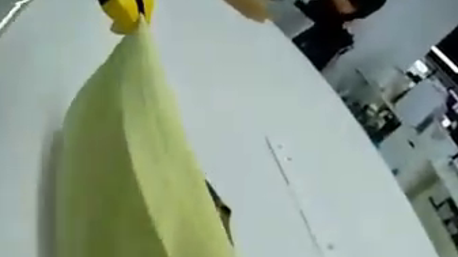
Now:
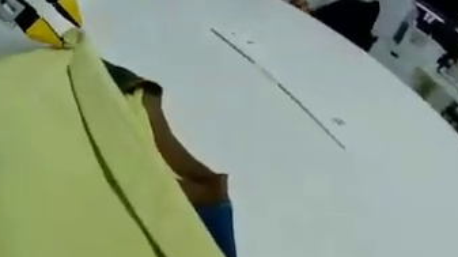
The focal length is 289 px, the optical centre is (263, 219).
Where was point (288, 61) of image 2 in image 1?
[313, 181]
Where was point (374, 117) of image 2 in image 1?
[360, 239]
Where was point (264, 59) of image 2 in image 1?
[296, 179]
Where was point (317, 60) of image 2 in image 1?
[335, 176]
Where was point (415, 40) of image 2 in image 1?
[434, 136]
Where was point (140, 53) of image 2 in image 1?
[217, 164]
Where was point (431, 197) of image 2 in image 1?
out of view
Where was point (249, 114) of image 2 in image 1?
[277, 239]
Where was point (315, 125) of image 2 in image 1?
[315, 249]
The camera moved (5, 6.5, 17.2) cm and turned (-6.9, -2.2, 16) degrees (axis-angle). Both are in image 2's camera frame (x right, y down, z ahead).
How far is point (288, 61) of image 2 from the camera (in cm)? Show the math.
Same point in image 1: (313, 181)
Lens distortion: too large to triangulate
Estimated depth ≈ 38.8 cm
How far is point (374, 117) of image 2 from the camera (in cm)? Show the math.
Same point in image 1: (360, 239)
Lens distortion: too large to triangulate
Estimated depth ≈ 38.4 cm
